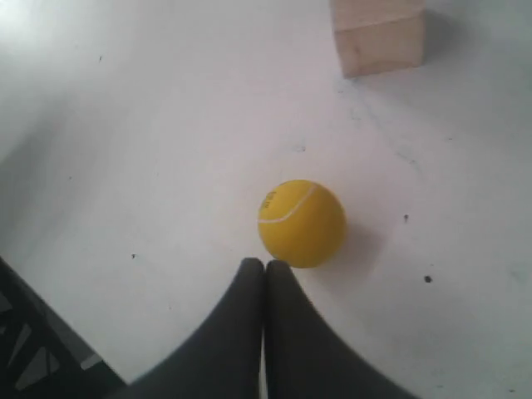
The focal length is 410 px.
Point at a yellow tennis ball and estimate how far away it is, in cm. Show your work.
Position in the image: (302, 218)
Edges: (262, 203), (341, 243)
Size in the image = √((341 − 262)² + (243 − 203)²) = 89 px
Real size ≈ 5.5 cm
Depth = focal length × real size ÷ size in the image = 410 × 5.5 ÷ 89 = 25.3 cm
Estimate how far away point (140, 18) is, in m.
0.427
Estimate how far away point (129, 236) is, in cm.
35.4
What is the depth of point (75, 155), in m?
0.401
